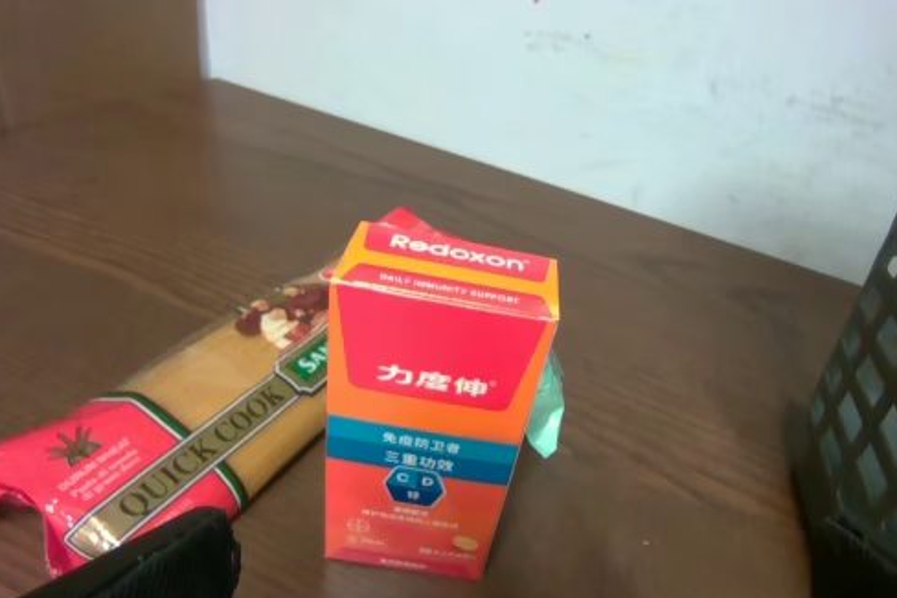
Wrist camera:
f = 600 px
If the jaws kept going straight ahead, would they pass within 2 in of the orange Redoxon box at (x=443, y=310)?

Yes.

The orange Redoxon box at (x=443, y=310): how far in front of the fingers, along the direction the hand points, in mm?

91 mm.

